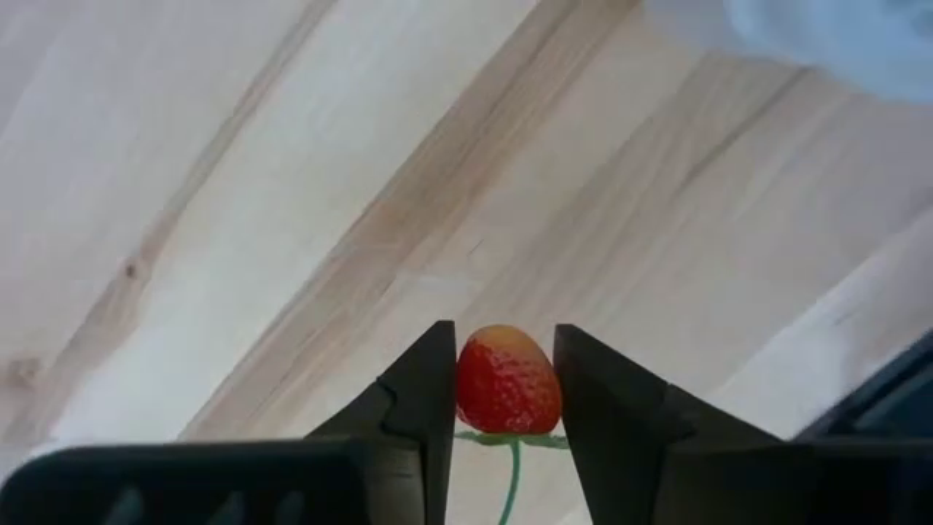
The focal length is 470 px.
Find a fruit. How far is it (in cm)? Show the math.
Pixel: (470, 385)
Edges: (473, 428), (560, 417)
Apparent span = sqrt((560 - 473)**2 + (428 - 417)**2) = 88 px
Actual span ~ 1.8 cm
Depth = focal length * actual span / apparent span = 470 * 1.8 / 88 = 9.6 cm
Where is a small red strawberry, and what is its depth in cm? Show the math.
Pixel: (506, 382)
Edges: (508, 325), (508, 433)
Apparent span = 433 - 325 = 108 px
Actual span ~ 2.3 cm
Depth = focal length * actual span / apparent span = 470 * 2.3 / 108 = 10.0 cm
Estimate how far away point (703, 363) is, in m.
0.176
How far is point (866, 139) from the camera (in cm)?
15.3
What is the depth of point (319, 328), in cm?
16.2
